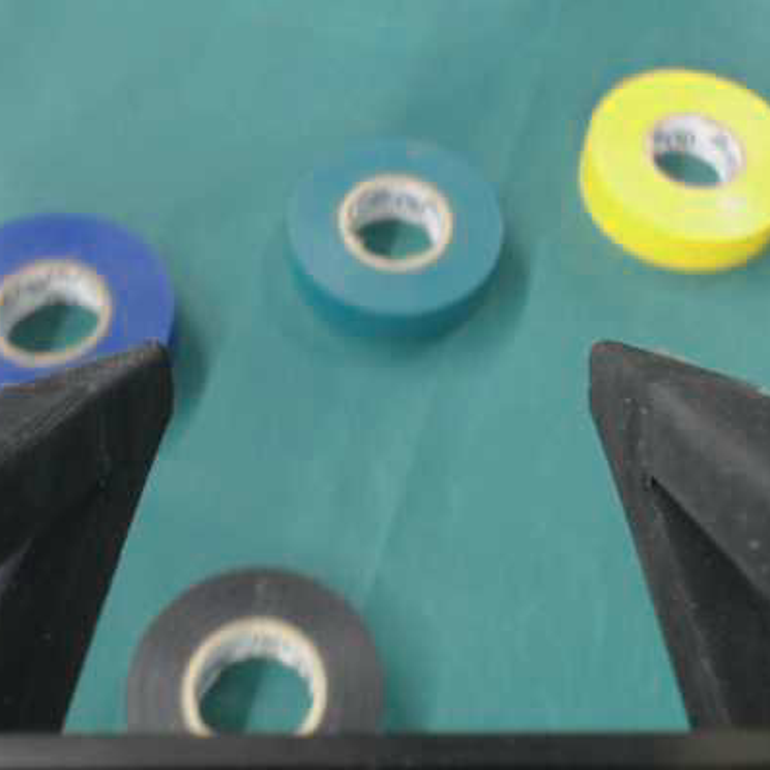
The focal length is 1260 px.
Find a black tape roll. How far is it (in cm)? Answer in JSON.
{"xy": [236, 616], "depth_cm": 33.1}
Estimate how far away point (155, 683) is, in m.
0.319
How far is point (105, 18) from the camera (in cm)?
46.5
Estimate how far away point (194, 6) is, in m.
0.472
